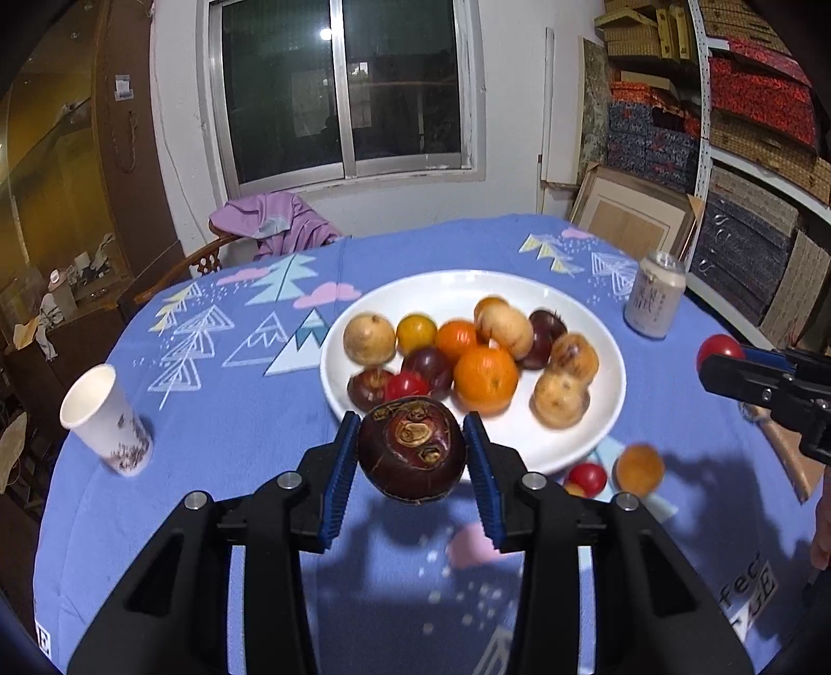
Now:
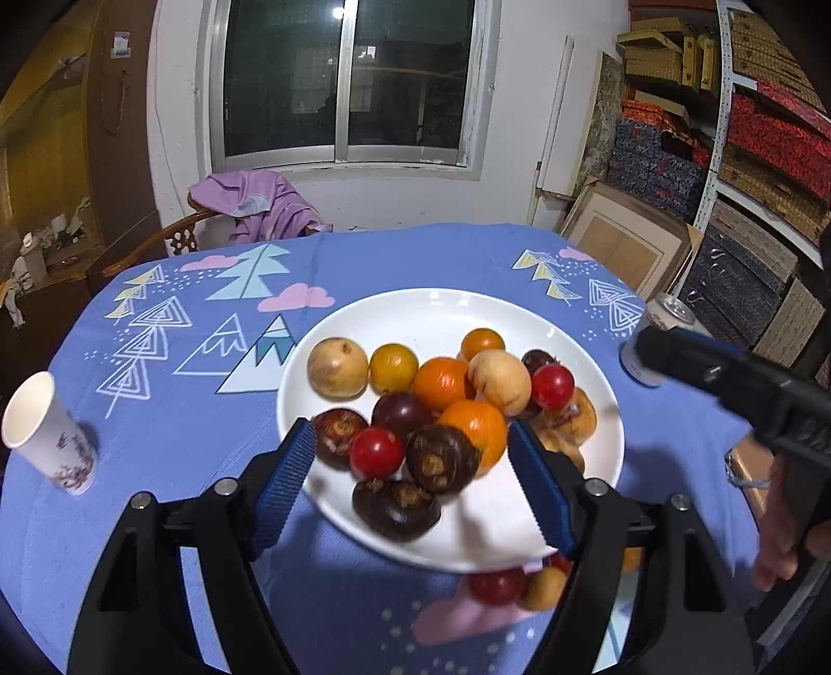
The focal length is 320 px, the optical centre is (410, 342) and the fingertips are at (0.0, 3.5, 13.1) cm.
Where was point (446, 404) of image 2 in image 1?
[462, 352]
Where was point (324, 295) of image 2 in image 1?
[352, 289]
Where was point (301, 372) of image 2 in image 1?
[338, 347]
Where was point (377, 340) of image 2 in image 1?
[401, 317]
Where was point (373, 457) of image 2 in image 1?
[403, 393]
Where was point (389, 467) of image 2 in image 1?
[417, 400]
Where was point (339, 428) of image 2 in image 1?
[375, 380]
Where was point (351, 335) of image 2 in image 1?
[378, 311]
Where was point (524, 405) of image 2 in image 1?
[529, 347]
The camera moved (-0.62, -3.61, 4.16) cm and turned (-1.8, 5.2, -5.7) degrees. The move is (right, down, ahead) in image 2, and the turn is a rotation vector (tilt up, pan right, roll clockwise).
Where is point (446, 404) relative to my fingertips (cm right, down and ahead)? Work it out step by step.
Same point in image 1: (462, 352)
Lens distortion: small
Without the rotation = (462, 352) rotated by (1.8, -5.2, 5.7) degrees = (432, 346)
Shift in y = 346 - 404 = -58 px
Pixels from centre = 346 - 342 = 4 px
Depth = (focal length × move down - pixels from centre × move ahead) / shift = (320 × (-3.61) - 4 × 4.16) / (-58) = (-1155.2 - 16.64) / (-58) = -1171.84 / (-58) = 20.2 cm
Right of the camera = (x - centre x) × depth / focal length = (446 - 410) × 20.2 / 320 = 2.3 cm
Down from the camera = (y - centre y) × depth / focal length = (404 - 342) × 20.2 / 320 = 3.9 cm
Offset = (right, down, depth) - fingertips = (2.3, 3.9, 20.2) - (0.0, 3.5, 13.1) = (2.3, 0.4, 7.1) cm
Between the fingers? no
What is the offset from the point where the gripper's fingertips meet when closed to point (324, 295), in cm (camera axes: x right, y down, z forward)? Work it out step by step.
Same point in image 1: (352, 289)
Lens distortion: small
Without the rotation = (352, 289) rotated by (1.8, -5.2, 5.7) degrees = (327, 270)
Shift in y = 270 - 295 = -25 px
Pixels from centre = 270 - 342 = -72 px
Depth = (focal length × move down - pixels from centre × move ahead) / shift = (320 × (-3.61) - (-72) × 4.16) / (-25) = (-1155.2 - (-299.52)) / (-25) = -855.68 / (-25) = 34.2 cm
Right of the camera ≈ -9.5 cm
Down from the camera ≈ -5.3 cm
Offset = (right, down, depth) - fingertips = (-9.5, -5.3, 34.2) - (0.0, 3.5, 13.1) = (-9.5, -8.8, 21.1) cm
Between the fingers? no
